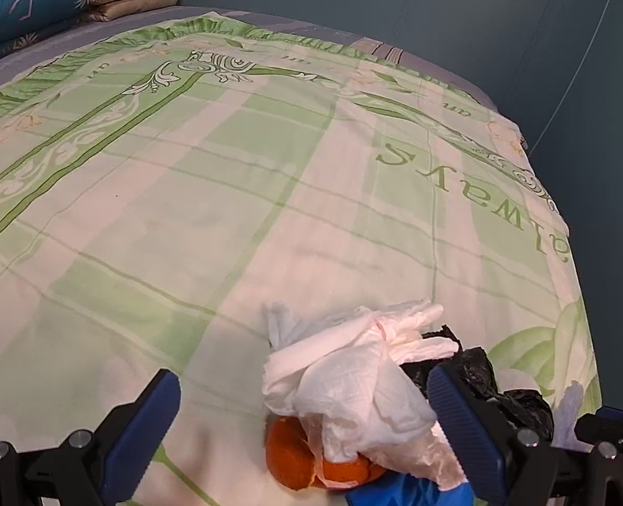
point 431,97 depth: 62.8 centimetres
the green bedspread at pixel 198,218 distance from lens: 25.1 centimetres
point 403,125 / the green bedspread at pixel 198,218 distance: 35.8 centimetres
